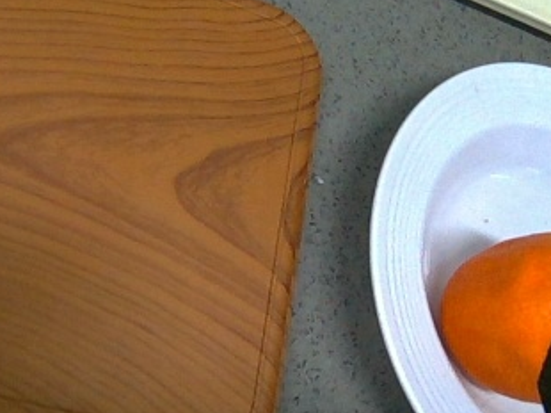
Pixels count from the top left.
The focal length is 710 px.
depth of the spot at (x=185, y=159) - 301 millimetres
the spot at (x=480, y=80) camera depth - 362 millimetres
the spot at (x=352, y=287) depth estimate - 332 millimetres
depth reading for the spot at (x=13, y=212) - 260 millimetres
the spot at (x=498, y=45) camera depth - 427 millimetres
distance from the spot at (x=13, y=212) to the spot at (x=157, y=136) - 70 millimetres
